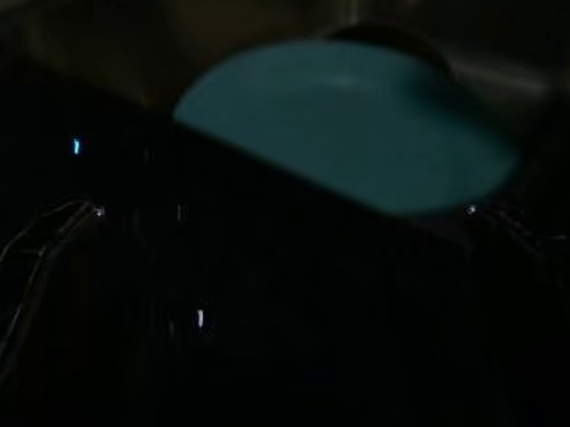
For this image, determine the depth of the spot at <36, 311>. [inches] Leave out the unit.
3.0
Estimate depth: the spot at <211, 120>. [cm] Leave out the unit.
40.2
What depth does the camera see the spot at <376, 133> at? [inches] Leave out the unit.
15.5
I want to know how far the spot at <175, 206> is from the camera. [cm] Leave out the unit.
20.7
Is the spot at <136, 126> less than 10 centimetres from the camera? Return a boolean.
false
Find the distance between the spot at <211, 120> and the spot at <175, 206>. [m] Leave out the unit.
0.204
